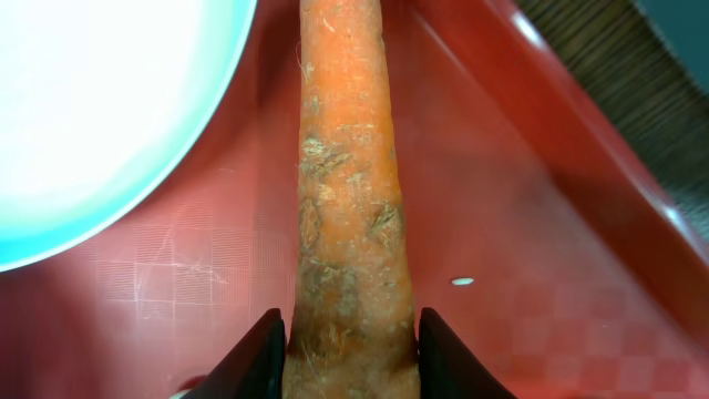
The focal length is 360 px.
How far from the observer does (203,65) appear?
9.9 centimetres

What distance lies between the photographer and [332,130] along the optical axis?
75 millimetres

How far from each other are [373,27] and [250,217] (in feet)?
0.213

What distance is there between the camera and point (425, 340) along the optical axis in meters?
0.079

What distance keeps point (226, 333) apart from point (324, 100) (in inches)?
3.26

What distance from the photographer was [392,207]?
3.02 inches

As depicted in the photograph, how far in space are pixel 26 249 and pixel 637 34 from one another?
0.616 feet

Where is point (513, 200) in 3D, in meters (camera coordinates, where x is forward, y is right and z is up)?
(0.111, 0.049, 0.000)

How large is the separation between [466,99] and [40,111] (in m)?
0.125

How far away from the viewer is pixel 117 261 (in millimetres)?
113

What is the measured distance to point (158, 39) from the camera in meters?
0.101

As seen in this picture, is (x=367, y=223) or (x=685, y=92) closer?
(x=367, y=223)

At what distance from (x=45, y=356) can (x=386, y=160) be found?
0.129 meters

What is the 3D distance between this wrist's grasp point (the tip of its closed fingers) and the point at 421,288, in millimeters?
30

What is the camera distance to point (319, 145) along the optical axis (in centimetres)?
7.5

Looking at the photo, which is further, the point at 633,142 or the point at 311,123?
the point at 633,142

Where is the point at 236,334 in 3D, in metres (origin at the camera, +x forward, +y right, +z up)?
(0.116, -0.038, -0.043)

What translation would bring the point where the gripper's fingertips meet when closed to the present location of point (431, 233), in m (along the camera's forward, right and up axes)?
(0.017, 0.025, 0.024)

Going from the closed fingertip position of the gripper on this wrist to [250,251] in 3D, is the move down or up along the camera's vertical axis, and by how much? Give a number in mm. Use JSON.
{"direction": "up", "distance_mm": 18}

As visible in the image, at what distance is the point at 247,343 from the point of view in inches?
2.89

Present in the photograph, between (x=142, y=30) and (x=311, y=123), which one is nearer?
(x=311, y=123)

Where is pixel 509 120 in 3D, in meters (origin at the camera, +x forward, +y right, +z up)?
(0.107, 0.046, 0.024)

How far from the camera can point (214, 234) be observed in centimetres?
11.2

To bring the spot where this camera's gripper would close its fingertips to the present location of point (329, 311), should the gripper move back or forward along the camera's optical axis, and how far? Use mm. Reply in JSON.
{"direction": "back", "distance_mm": 24}

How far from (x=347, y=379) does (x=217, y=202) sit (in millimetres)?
67
